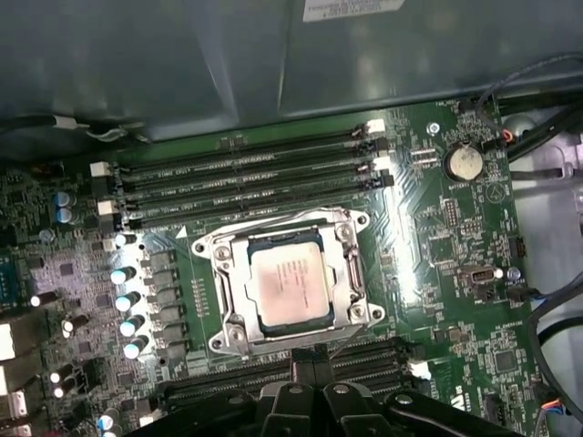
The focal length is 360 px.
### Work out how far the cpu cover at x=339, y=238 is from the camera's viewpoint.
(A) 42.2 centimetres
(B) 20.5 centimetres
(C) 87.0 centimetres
B

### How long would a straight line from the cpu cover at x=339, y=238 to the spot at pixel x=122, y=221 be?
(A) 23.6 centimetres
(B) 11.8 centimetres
B

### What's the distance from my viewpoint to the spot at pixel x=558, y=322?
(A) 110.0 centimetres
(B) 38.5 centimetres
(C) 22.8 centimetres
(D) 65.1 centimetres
C

